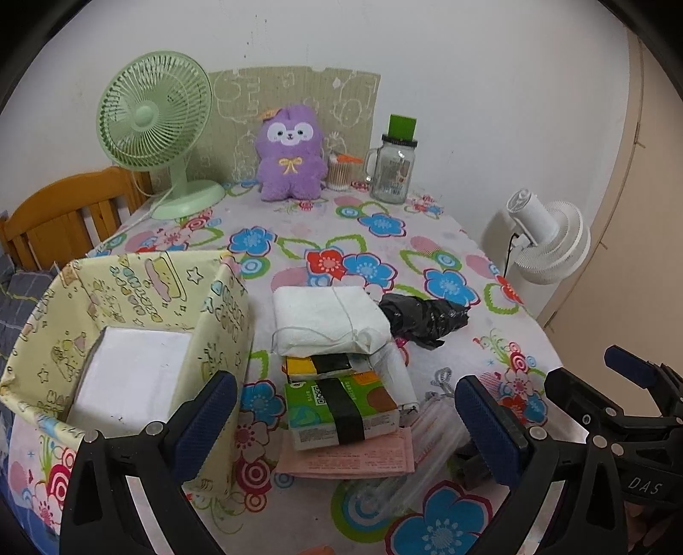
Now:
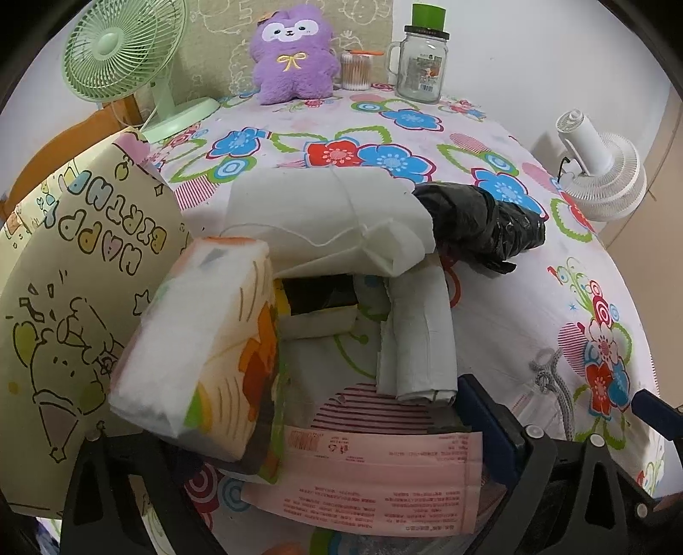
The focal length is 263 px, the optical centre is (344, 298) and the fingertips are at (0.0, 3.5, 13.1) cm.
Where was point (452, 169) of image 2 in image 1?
[408, 273]
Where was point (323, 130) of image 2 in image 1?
[316, 237]
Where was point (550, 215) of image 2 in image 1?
[482, 299]
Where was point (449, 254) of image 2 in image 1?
[403, 337]
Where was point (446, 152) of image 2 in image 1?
[406, 257]
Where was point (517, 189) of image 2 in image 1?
[457, 282]
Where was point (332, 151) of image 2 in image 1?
[325, 260]
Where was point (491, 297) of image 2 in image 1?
[428, 362]
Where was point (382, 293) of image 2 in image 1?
[363, 361]
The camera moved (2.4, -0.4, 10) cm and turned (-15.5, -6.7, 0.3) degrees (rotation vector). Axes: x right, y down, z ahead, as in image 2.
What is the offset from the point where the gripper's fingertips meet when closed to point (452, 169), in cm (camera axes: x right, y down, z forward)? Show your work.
In image 1: (408, 273)
Lens distortion: too large to triangulate
Depth ≈ 20.8 cm
Right of the camera ≈ 10.0 cm
Down from the camera ≈ -11.9 cm
Offset = (right, down, depth) - fingertips = (10.0, -11.9, 20.8) - (0.0, 3.5, 13.1) = (10.0, -15.4, 7.7) cm
Between the fingers? no
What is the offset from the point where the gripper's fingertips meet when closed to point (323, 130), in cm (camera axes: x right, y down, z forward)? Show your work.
In image 1: (316, 237)
Lens distortion: too large to triangulate
Depth ≈ 24.8 cm
Right of the camera ≈ -2.3 cm
Down from the camera ≈ -18.6 cm
Offset = (right, down, depth) - fingertips = (-2.3, -18.6, 24.8) - (0.0, 3.5, 13.1) = (-2.3, -22.1, 11.7) cm
Between the fingers? no
